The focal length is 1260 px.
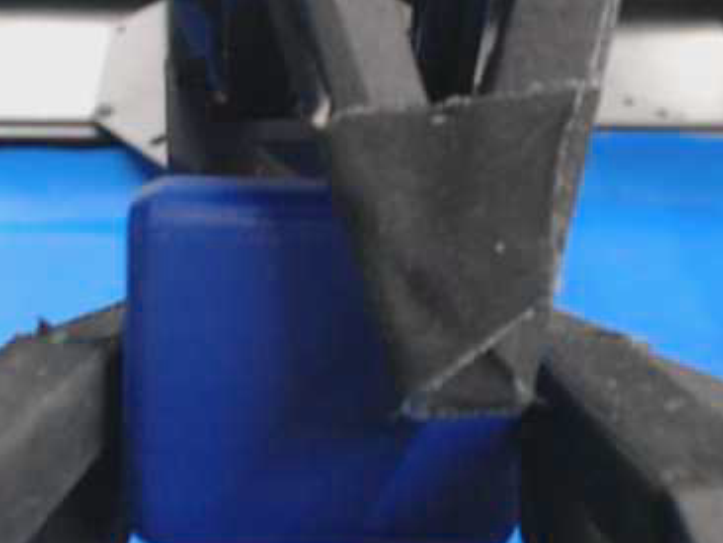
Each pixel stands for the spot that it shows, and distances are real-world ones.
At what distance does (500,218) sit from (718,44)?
70.7cm

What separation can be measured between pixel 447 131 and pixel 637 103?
0.640 metres

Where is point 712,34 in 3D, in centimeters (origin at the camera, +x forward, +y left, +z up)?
(77.2, -21.3, 14.4)

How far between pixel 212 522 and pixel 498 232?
4.5 cm

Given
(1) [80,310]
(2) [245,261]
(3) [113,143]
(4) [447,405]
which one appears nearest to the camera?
(4) [447,405]

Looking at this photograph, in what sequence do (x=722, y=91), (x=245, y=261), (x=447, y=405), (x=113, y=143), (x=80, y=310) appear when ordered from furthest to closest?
(x=722, y=91), (x=113, y=143), (x=80, y=310), (x=245, y=261), (x=447, y=405)

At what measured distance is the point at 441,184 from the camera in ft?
0.325

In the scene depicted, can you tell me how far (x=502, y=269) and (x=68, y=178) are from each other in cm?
56.3

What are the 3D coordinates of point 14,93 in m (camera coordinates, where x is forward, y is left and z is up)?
(0.703, 0.196, 0.101)

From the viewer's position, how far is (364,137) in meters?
0.099

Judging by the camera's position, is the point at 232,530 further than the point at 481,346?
Yes

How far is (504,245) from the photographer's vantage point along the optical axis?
9.9 centimetres

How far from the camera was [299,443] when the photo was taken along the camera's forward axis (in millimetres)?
121

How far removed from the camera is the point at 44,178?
2.086 ft

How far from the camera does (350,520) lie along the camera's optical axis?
11.0 centimetres

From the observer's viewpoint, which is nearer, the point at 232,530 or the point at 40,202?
the point at 232,530

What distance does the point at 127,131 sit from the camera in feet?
2.094

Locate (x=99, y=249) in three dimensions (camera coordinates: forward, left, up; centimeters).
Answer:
(61.0, 12.8, 1.1)

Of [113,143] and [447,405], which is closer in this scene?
[447,405]

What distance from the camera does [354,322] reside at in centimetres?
12.3

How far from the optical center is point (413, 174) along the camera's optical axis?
9.9cm

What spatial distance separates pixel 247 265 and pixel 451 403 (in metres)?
0.030
